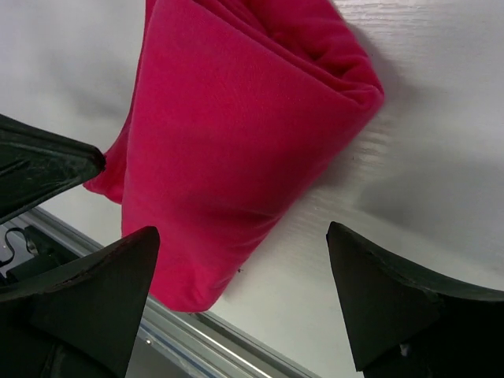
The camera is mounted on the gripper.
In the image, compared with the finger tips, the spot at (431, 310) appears lower.
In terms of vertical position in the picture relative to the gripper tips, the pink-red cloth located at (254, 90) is further up.
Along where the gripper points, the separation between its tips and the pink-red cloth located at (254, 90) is 0.8in.
